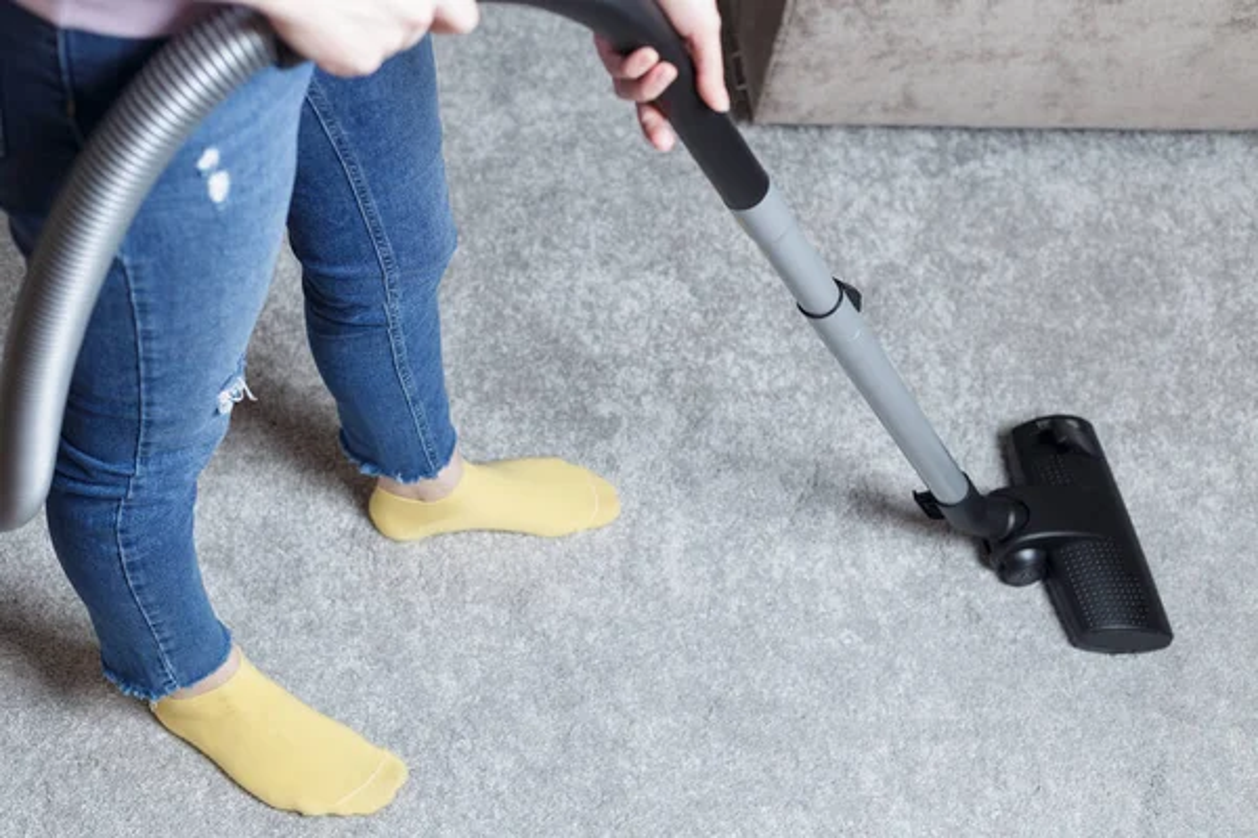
Q: Do you know how wide the yellow sock at pixel 284,748 is?
1. 0.3 feet
2. 0.2 feet
A: 1
Q: Give an estimate of the overall length of the yellow sock at pixel 284,748.
1. 0.4 feet
2. 0.7 feet
A: 2
Q: Compute the depth of the yellow sock at pixel 284,748 in camera coordinates.
1. 11.8 feet
2. 6.8 feet
3. 4.0 feet
4. 20.4 feet
A: 2
Q: How far away does the vacuum floor nozzle sit from the point where this was shot?
1. 7.5 feet
2. 10.9 feet
A: 1
